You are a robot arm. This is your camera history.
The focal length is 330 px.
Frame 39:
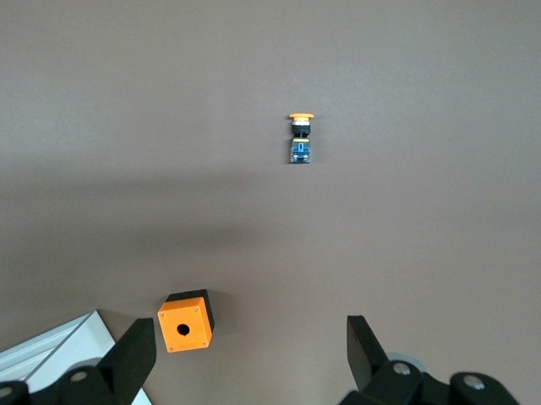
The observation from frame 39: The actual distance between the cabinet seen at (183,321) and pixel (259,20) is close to 50 cm.
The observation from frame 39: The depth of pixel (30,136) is 54 cm.
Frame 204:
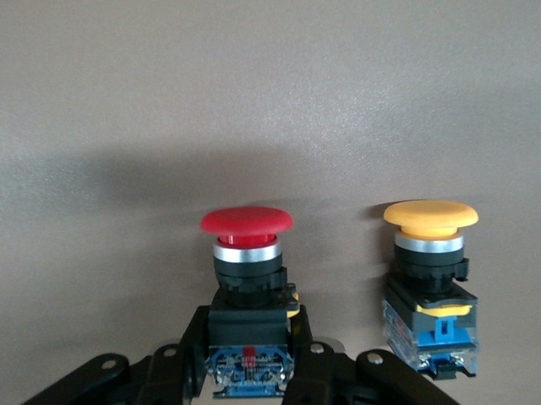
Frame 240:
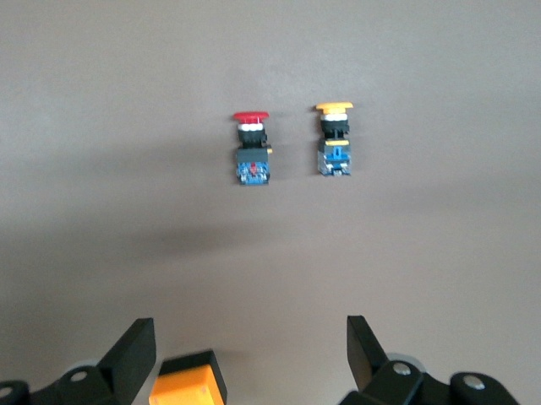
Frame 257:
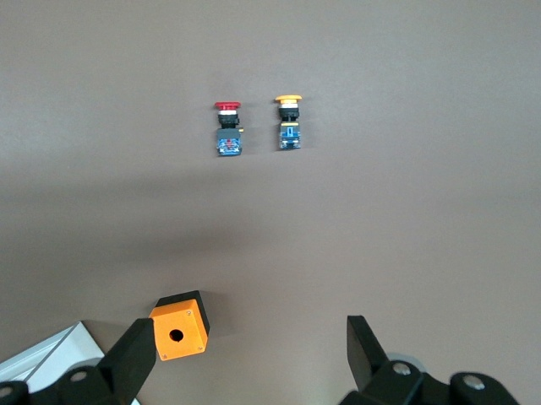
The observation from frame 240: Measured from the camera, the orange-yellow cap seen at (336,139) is 35 cm away.
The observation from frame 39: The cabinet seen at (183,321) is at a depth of 54 cm.
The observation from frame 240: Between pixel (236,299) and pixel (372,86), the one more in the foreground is pixel (372,86).
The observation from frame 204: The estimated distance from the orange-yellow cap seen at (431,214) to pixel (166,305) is 14 cm.
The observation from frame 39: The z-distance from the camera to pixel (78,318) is 60 cm.
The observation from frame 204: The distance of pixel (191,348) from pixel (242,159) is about 9 cm.
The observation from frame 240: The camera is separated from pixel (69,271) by 40 cm.
